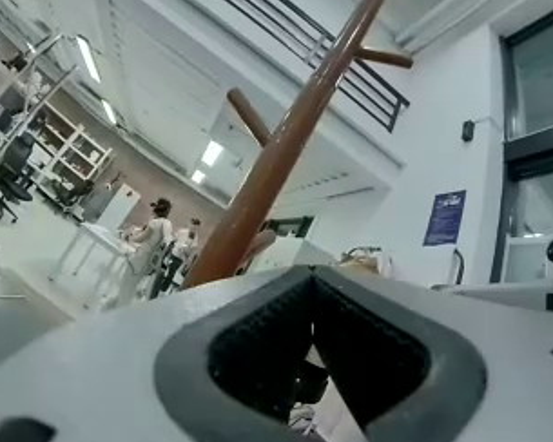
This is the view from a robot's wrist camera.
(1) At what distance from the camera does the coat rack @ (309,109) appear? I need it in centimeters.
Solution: 24.8 cm, roughly.
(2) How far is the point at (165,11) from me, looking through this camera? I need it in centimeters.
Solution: It's 190.7 cm away.
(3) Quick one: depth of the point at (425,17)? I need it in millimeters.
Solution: Depth: 2628 mm.
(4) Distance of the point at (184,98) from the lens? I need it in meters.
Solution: Maybe 3.712 m.
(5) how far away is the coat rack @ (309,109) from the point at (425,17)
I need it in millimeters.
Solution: About 3994 mm apart.
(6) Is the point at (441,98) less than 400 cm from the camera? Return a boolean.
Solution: True
